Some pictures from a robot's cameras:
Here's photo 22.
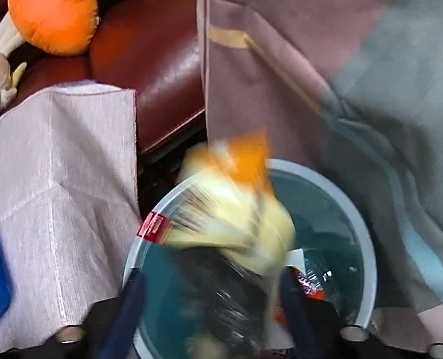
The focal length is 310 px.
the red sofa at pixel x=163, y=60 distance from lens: 0.487 m
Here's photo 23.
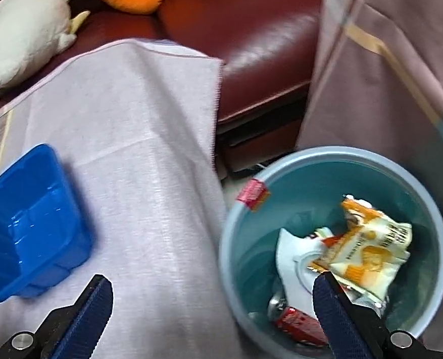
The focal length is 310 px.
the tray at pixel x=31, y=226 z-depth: 0.297 m
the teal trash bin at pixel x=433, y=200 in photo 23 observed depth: 0.269 m
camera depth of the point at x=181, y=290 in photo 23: 0.227 m
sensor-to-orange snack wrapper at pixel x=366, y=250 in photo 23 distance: 0.318 m
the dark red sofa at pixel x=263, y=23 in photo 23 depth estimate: 0.496 m
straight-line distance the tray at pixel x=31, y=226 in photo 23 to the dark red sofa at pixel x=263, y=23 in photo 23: 0.477 m
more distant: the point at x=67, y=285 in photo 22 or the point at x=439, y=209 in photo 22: the point at x=67, y=285 in photo 22
